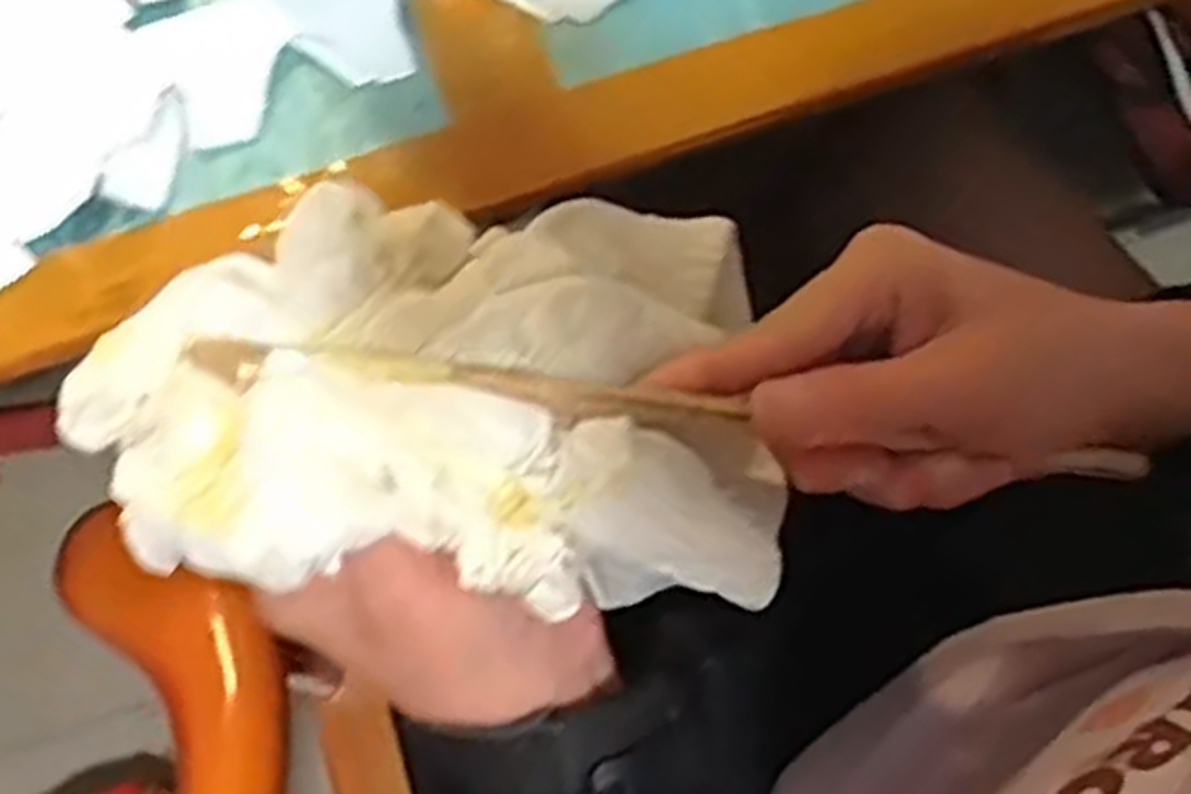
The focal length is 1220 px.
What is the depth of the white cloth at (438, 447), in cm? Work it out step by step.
Opposite edges: (56, 429), (784, 479)
True size ≈ 20.7 cm
Apparent size = √((784 − 56)² + (479 − 429)²) = 730 px
Distance from the camera = focal length × true size ÷ apparent size = 1220 × 20.7 ÷ 730 = 34.6 cm
